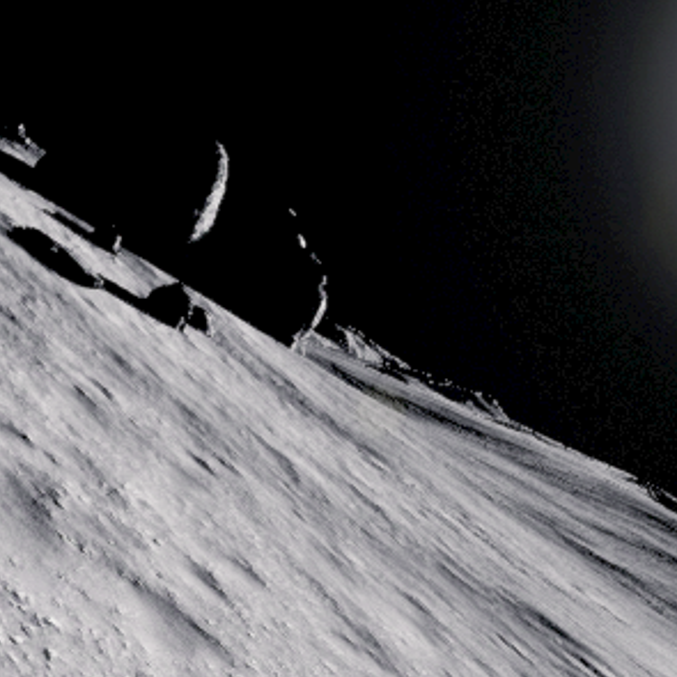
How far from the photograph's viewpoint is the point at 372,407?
46.7 metres

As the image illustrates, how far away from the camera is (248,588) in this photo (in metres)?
7.30

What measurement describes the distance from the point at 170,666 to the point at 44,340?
7.51 metres

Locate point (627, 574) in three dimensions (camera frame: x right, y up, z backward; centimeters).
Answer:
(1416, -1189, -3701)

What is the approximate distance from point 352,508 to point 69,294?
7.88 meters

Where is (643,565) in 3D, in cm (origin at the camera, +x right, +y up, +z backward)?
(1705, -1308, -4247)

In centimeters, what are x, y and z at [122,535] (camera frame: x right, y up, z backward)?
(-199, -182, -639)

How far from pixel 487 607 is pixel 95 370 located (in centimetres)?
953

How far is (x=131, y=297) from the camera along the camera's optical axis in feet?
76.0

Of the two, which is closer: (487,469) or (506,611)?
(506,611)

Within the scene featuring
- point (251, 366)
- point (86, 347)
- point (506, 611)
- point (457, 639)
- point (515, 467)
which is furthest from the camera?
point (515, 467)

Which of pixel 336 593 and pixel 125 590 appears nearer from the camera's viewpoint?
pixel 125 590

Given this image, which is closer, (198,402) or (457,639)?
(457,639)

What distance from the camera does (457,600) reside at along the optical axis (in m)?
14.0

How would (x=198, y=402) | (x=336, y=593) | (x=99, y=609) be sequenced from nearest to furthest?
(x=99, y=609), (x=336, y=593), (x=198, y=402)

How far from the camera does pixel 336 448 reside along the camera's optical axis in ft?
79.1

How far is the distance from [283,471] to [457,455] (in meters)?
35.2

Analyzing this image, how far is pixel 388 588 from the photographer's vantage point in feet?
37.5

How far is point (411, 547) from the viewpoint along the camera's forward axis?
53.2 feet

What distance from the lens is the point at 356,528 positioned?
46.6ft

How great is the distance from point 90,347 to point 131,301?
9605 mm

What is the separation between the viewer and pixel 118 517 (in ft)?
22.0

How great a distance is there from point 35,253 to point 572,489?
189ft
